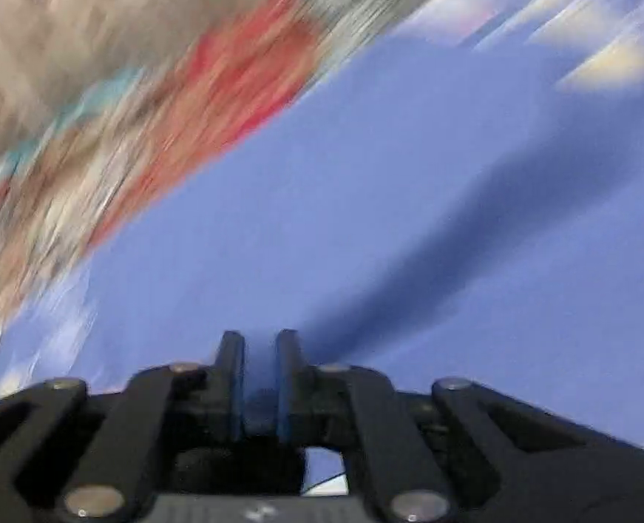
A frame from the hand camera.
Operator: What's the depth of pixel (508, 462) in this frame?
Robot: Close to 7 cm.
Operator: how far is it the red patterned quilt near (195, 108) to the sheet near (528, 271)
Robot: That's roughly 44 cm.
Operator: Given the red patterned quilt near (195, 108) and the sheet near (528, 271), return the one closer to the camera.
Robot: Looks like the sheet.
Operator: Given pixel (172, 512) and pixel (23, 7), return the one farther from the camera.
Robot: Pixel (23, 7) is the more distant one.
Operator: What's the distance to pixel (10, 178) from the camera position?
Robot: Close to 98 cm.
